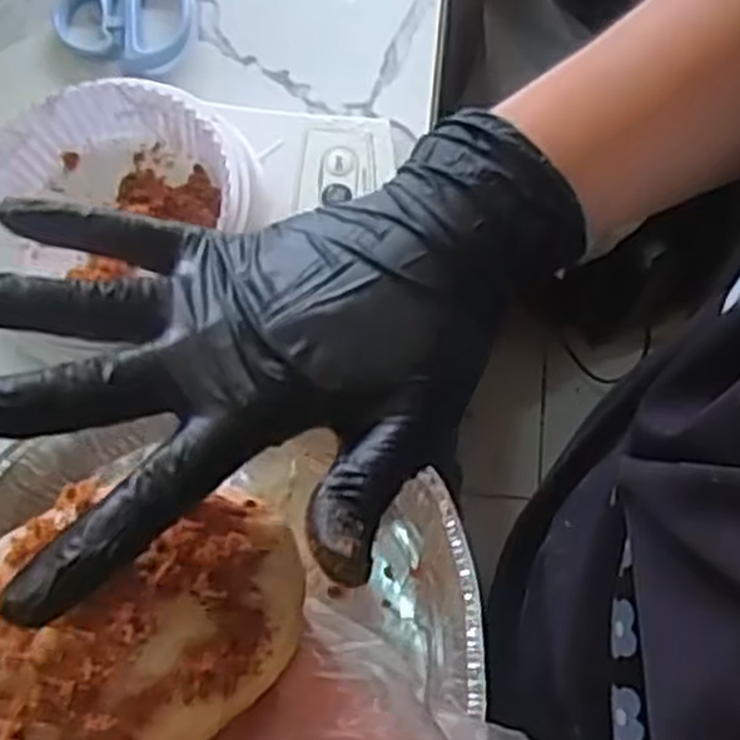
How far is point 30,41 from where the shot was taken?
1.669 ft

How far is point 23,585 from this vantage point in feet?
0.746

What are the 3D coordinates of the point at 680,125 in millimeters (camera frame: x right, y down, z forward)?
(95, -74, 286)

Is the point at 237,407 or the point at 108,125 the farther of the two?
the point at 108,125

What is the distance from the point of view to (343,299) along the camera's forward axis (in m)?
0.264

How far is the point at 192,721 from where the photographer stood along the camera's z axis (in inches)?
10.68

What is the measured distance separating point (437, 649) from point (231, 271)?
19.3 cm

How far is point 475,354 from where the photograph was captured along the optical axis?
10.50 inches

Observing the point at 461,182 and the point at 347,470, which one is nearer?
the point at 347,470

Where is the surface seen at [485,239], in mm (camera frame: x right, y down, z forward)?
(33, -37, 273)

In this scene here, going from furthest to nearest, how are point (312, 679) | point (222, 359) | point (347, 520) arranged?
point (312, 679)
point (222, 359)
point (347, 520)

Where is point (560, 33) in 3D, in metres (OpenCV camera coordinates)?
(0.144, -0.254, 0.715)

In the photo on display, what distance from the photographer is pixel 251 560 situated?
27.8cm

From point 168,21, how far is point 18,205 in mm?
276

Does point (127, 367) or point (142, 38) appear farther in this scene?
point (142, 38)

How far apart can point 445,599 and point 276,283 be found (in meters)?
0.181

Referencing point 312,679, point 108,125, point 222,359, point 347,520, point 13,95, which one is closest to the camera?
point 347,520

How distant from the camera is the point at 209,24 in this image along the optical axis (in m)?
0.507

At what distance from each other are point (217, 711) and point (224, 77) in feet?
1.096

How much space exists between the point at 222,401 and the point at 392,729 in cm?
9.9

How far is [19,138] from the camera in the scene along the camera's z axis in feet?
1.381

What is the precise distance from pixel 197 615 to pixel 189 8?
356mm

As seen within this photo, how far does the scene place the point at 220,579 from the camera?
10.71 inches
